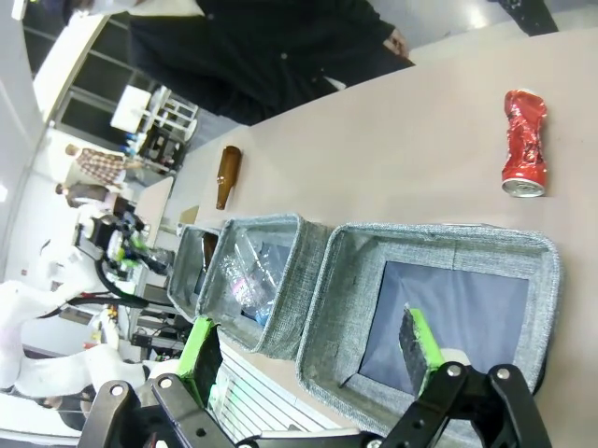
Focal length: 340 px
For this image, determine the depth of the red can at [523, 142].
30.3 centimeters from the camera.

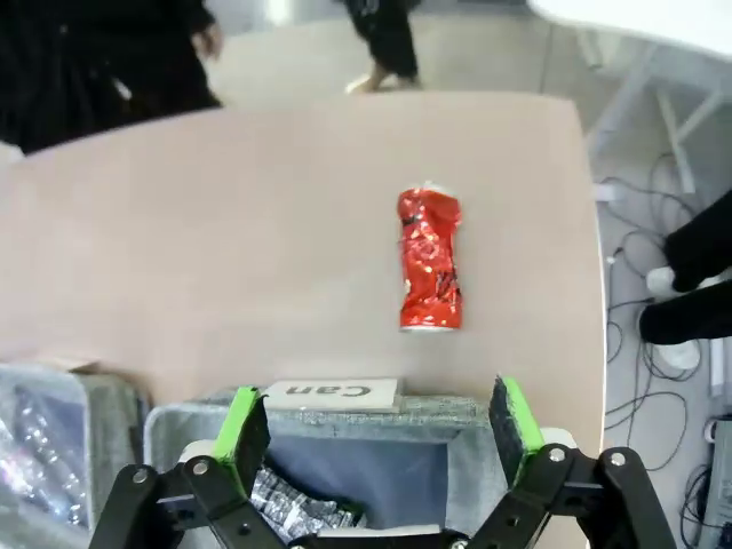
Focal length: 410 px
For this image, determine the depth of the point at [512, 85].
130.9 centimeters from the camera.

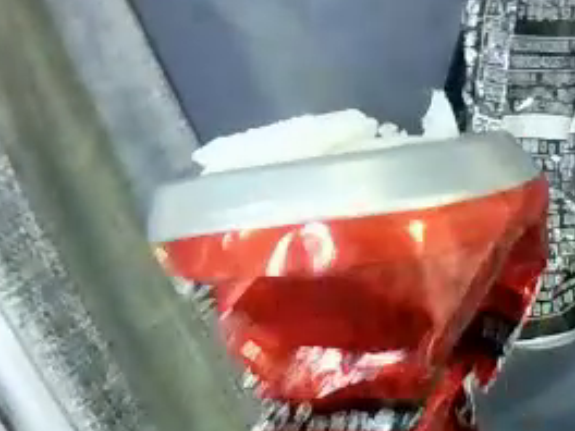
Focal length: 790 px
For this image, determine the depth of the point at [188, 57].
23.5 centimeters from the camera.

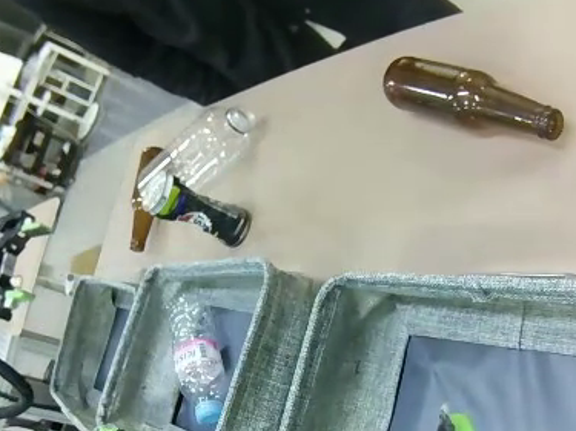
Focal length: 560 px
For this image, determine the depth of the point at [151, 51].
86.1 centimeters from the camera.

